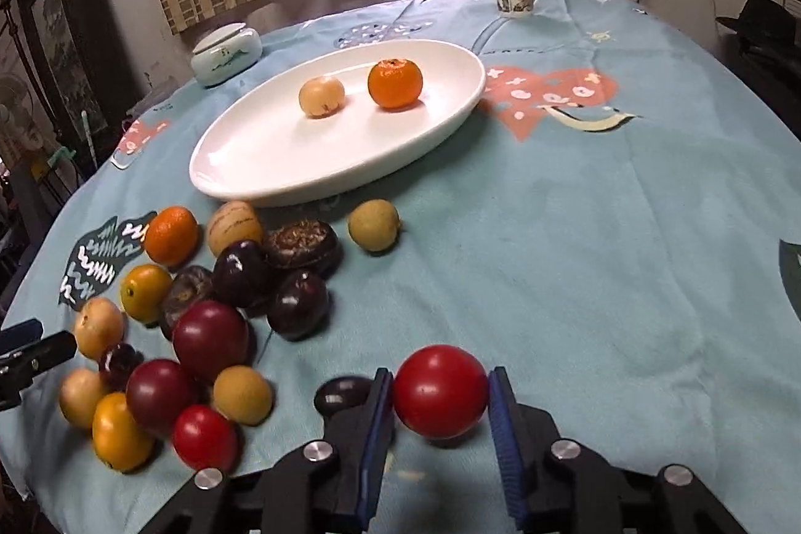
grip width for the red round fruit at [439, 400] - 2.8 cm
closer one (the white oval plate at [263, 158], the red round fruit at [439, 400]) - the red round fruit
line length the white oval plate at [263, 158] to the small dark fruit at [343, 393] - 23.8 cm
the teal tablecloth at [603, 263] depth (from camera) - 17.3 cm
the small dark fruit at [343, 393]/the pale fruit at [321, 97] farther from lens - the pale fruit
